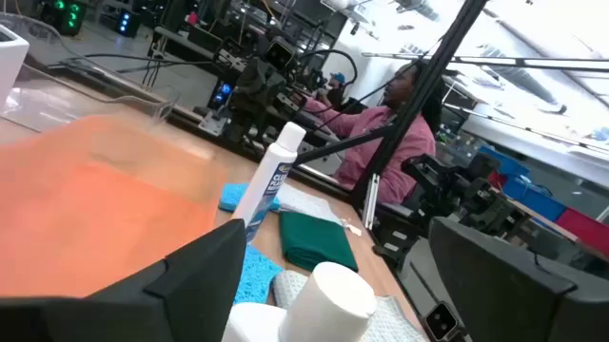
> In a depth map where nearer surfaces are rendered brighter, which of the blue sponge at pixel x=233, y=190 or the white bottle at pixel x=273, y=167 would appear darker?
the blue sponge
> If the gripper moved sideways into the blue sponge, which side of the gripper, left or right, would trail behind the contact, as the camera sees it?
right
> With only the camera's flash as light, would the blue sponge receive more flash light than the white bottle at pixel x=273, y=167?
no
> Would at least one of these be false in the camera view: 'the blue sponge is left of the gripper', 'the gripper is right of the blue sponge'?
no
